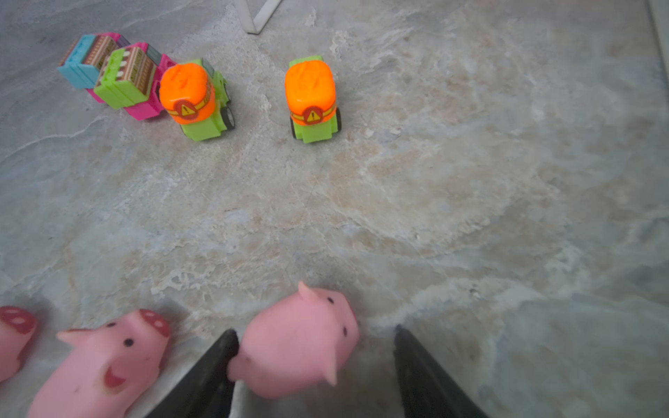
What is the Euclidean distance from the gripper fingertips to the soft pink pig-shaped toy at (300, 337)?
15 mm
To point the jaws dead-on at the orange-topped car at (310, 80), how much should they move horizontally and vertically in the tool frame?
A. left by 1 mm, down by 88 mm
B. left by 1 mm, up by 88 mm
B
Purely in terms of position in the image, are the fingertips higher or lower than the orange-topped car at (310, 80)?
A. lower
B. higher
A
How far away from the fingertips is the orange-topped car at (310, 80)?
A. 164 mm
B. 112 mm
B
